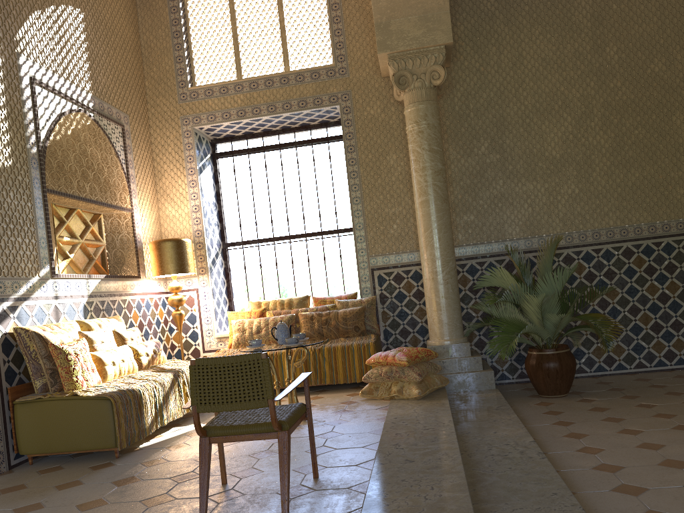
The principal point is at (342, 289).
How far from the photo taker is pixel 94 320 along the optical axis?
8379 millimetres

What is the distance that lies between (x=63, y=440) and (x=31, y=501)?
126 centimetres

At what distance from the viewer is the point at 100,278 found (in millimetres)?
8968

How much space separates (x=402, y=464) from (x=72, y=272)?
603 cm

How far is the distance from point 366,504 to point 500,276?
18.9ft

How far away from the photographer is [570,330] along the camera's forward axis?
9.07 metres

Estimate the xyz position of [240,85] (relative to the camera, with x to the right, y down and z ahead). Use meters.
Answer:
(-1.90, -3.81, 11.03)

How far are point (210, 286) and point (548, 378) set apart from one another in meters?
6.20

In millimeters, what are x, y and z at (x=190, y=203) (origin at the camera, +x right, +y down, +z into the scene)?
(-2864, -1631, 11197)

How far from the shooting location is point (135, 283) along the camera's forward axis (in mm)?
10045

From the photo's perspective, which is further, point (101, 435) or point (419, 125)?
point (419, 125)

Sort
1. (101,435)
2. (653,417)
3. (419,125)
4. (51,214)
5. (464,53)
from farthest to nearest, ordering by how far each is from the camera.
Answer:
(464,53) → (419,125) → (51,214) → (653,417) → (101,435)

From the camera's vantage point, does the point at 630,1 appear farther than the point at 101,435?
Yes

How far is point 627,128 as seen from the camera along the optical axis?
1014 cm

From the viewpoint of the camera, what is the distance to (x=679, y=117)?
10026 millimetres

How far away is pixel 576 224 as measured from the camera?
404 inches

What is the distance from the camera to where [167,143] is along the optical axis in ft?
36.9

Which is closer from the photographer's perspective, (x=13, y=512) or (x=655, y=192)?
(x=13, y=512)

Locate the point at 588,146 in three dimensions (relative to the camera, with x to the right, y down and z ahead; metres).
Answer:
(4.27, -2.47, 10.23)

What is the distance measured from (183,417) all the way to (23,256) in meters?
3.14

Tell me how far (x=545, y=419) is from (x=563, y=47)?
6.51 metres

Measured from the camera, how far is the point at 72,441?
6.58 m

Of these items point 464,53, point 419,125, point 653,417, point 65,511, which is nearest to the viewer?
point 65,511
